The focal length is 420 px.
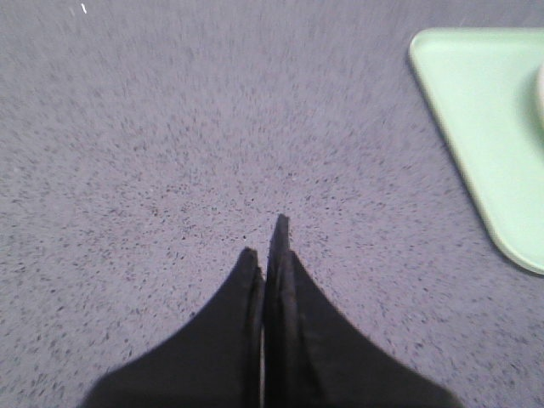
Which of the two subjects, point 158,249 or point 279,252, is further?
point 158,249

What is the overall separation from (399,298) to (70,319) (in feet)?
0.659

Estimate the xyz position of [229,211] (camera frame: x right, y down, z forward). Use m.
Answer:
(-0.031, 0.019, 0.301)

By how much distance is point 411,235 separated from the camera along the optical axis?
29.8cm

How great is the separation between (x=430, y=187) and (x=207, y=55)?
24.5 centimetres

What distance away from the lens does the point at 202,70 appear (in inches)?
15.80

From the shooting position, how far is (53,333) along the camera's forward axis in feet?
0.792

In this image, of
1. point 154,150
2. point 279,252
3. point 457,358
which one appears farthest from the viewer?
point 154,150

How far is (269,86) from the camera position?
0.393 metres

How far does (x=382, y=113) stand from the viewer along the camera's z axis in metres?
0.380

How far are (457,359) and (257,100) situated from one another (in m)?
0.254

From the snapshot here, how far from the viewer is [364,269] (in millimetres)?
279

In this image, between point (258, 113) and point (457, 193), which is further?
point (258, 113)

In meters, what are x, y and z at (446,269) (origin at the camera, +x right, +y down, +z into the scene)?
(0.118, 0.057, 0.284)

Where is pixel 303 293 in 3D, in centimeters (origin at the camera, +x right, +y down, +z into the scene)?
(0.7, 2.4, 9.2)

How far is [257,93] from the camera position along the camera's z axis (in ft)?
1.266

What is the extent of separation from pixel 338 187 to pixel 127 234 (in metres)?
0.157

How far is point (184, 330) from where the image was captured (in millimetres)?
77

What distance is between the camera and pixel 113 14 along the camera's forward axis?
448 millimetres

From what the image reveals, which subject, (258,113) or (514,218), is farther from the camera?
(258,113)

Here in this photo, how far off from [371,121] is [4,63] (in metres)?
0.340

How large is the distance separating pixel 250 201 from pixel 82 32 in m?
0.269

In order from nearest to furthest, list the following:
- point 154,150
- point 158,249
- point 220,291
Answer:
1. point 220,291
2. point 158,249
3. point 154,150
